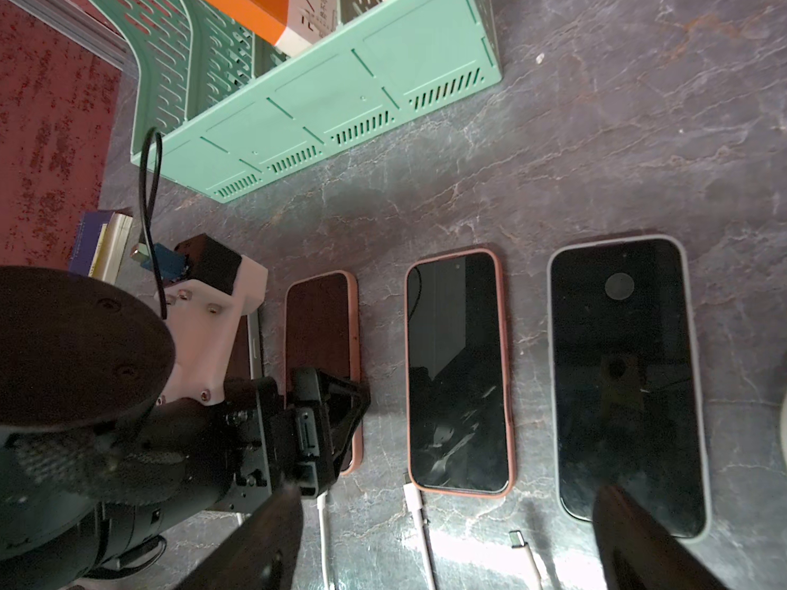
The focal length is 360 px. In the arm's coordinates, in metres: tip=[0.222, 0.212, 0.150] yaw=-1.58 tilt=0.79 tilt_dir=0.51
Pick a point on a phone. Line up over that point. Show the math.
Phone: pixel (461, 450)
Going straight down, the gripper lands at: (547, 438)
Offset right in the picture ≈ -0.055 m
Offset up in the picture ≈ -0.010 m
Picture right, in the arm's axes = (cos(yaw), sin(yaw)) = (cos(-1.58), sin(-1.58)) = (-0.009, -1.000)
Picture up, in the arm's axes = (-sin(yaw), cos(yaw)) = (1.000, -0.009)
Move = offset right · picture right + offset up · picture up = -0.055 · (-0.009, -1.000) + (-0.010) · (1.000, -0.009) = (-0.010, 0.055) m
Target = tip + move = (0.222, 0.212) + (-0.010, 0.055) = (0.212, 0.267) m
Length of the move = √((-0.010)² + 0.055²) = 0.056 m
Already lined up (within 0.02 m)? 0.056 ≥ 0.02, so no
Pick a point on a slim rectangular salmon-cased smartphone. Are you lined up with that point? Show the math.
Slim rectangular salmon-cased smartphone: pixel (323, 335)
Going straight down, the gripper lands at: (547, 438)
Offset right in the picture ≈ -0.179 m
Offset up in the picture ≈ 0.067 m
Picture right, in the arm's axes = (cos(yaw), sin(yaw)) = (cos(-1.58), sin(-1.58)) = (-0.009, -1.000)
Picture up, in the arm's axes = (-sin(yaw), cos(yaw)) = (1.000, -0.009)
Move = offset right · picture right + offset up · picture up = -0.179 · (-0.009, -1.000) + 0.067 · (1.000, -0.009) = (0.069, 0.178) m
Target = tip + move = (0.222, 0.212) + (0.069, 0.178) = (0.291, 0.390) m
Length of the move = √(0.069² + 0.178²) = 0.191 m
Lined up (within 0.02 m)? 0.191 ≥ 0.02, so no
